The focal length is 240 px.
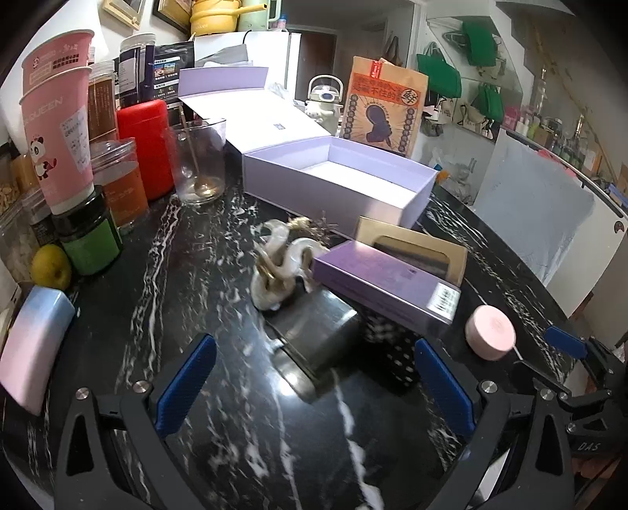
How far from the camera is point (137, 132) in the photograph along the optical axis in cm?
22.1

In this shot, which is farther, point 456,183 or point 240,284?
point 456,183

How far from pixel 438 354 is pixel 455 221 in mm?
326

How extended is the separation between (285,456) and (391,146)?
501 millimetres

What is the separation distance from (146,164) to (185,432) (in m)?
0.327

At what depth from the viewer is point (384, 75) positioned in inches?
13.22

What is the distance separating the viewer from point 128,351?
0.440 feet

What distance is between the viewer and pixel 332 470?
0.325 feet

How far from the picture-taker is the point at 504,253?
29.1 cm

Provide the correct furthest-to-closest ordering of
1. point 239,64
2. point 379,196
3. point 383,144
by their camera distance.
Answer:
1. point 239,64
2. point 383,144
3. point 379,196

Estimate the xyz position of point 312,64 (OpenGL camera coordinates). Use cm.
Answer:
(-1.5, 318.1, -282.2)

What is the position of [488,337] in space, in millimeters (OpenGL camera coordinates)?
(141, -58, -150)

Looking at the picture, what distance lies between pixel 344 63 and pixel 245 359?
12.845 ft

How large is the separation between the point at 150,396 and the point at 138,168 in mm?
293

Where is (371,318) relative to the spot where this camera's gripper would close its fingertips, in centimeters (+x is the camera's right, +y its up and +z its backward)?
(3.5, 0.3, -1.0)

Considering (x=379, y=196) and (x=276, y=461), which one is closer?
(x=276, y=461)

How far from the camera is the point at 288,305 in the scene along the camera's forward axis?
0.600 ft

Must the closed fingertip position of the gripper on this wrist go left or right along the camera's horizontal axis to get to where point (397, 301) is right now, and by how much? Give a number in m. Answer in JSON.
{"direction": "right", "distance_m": 0.045}

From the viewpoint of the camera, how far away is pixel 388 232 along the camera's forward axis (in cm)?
18.7

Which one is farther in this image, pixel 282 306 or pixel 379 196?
pixel 379 196

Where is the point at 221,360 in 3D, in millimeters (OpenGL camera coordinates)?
(-62, -65, -146)

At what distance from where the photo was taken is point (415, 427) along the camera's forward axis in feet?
0.392

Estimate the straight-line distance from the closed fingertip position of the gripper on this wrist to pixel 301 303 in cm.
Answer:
2.0

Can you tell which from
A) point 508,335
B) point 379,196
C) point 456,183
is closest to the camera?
point 508,335

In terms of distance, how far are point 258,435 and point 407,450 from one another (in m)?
0.091

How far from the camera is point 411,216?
0.883ft

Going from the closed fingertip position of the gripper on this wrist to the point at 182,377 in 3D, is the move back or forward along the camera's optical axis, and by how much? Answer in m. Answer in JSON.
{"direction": "back", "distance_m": 0.058}
